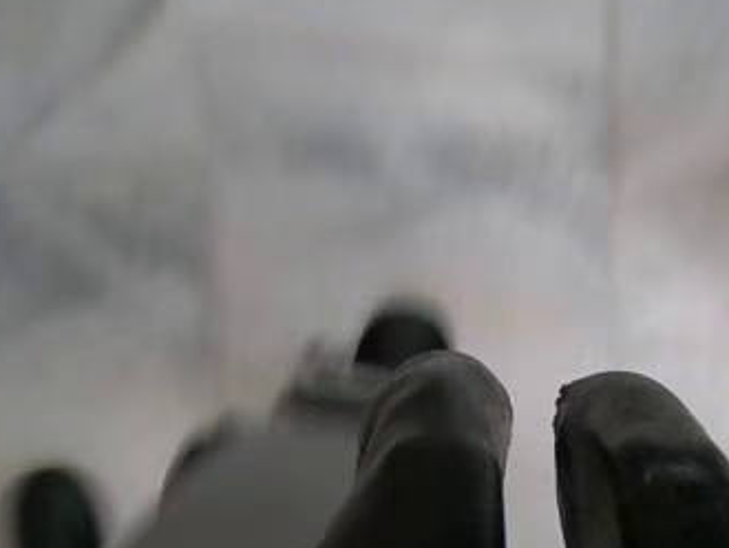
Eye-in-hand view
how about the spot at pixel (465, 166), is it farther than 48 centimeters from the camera yep
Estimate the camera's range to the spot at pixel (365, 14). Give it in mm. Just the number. 636
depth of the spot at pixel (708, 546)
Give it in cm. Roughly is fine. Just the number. 6
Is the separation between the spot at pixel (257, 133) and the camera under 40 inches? yep
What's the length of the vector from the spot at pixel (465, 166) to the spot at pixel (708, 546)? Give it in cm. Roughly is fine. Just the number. 58
